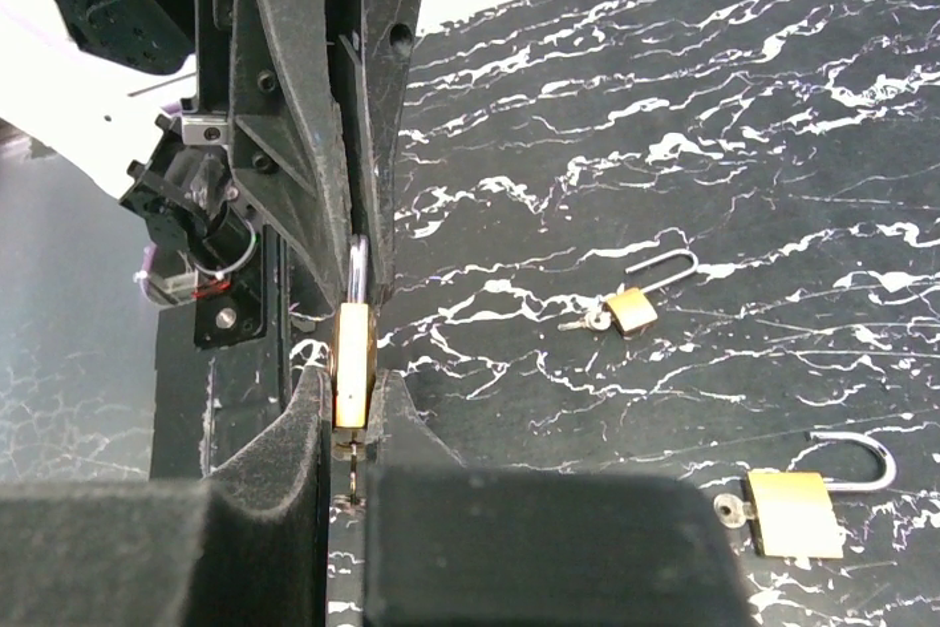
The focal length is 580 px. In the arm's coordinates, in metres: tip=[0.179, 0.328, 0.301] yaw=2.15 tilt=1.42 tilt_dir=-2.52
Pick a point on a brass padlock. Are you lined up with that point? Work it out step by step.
Brass padlock: pixel (787, 508)
Going straight down, the gripper lands at: (358, 382)
Error right in the image ≈ 0.178 m
Error up in the image ≈ 0.011 m (measured in the arm's xy plane; from this camera angle, the point appears below the landing spot)
Image right, in the arm's axes = (cos(yaw), sin(yaw)) = (cos(2.15), sin(2.15)) = (-0.547, 0.837)
Image up, in the arm's axes = (-sin(yaw), cos(yaw)) = (-0.837, -0.547)
Move = error right × image right + error up × image up = 0.178 × (-0.547, 0.837) + 0.011 × (-0.837, -0.547) = (-0.107, 0.143) m
New position = tip + move = (0.179, 0.328) + (-0.107, 0.143) = (0.072, 0.471) m
Length of the move = √((-0.107)² + 0.143²) = 0.179 m
Lined up (within 0.02 m)? 0.179 ≥ 0.02, so no
